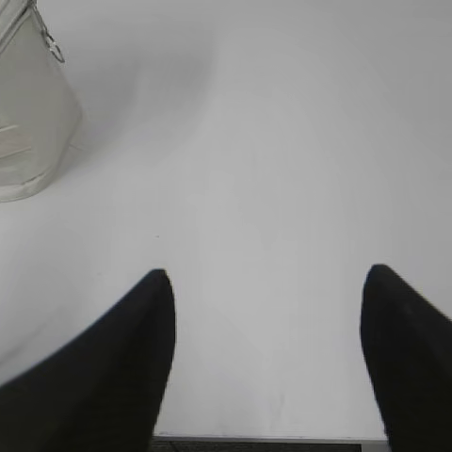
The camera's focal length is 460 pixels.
The bag at 13,121 is located 32.2 cm from the end effector's fingertips.
